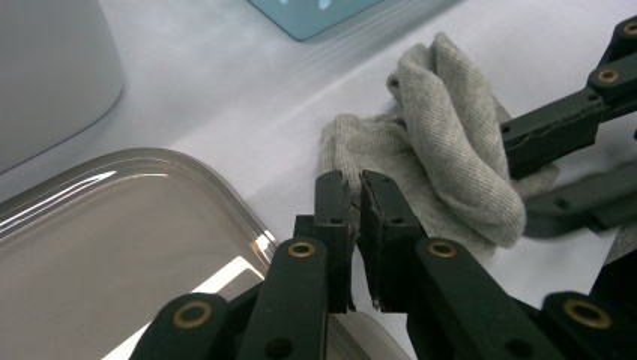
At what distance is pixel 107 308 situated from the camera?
0.322 feet

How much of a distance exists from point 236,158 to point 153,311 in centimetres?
6.1

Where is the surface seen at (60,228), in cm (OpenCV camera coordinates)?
(-8.5, 1.6, 10.7)

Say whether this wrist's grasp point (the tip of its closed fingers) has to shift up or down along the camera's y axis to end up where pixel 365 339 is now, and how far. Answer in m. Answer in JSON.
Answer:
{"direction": "down", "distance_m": 0.050}

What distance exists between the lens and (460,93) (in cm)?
11.2

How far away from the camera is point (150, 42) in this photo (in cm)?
15.4

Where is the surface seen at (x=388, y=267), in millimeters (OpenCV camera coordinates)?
(14, 18, 66)

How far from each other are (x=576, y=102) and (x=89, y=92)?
0.175m

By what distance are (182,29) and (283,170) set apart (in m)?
0.093

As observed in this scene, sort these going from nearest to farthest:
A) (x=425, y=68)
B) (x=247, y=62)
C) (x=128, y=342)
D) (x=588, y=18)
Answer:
(x=128, y=342), (x=425, y=68), (x=247, y=62), (x=588, y=18)

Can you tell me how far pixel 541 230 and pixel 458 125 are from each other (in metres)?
0.045

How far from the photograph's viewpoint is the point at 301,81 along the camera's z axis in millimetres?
156

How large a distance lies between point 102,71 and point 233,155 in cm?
5.5

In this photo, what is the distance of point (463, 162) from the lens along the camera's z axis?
0.319ft

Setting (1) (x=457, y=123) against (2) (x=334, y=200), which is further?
(1) (x=457, y=123)

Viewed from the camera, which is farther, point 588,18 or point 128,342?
point 588,18

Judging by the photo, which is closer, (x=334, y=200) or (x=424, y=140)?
(x=334, y=200)

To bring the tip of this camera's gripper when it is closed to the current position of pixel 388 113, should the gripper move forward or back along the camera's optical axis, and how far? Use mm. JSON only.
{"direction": "forward", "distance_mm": 41}

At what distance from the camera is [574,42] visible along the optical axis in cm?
20.3

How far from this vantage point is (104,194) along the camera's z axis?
0.373ft

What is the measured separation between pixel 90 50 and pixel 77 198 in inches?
2.00

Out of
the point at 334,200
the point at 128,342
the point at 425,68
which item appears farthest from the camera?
the point at 425,68

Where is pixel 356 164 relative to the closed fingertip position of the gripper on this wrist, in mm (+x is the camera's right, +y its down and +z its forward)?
(4, -8, 9)

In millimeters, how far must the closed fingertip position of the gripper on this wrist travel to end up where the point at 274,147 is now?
41

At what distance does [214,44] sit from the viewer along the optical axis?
15.9 cm

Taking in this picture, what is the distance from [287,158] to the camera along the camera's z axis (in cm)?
13.5

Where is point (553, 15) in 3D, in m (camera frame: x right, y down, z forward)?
(0.155, -0.109, 0.214)
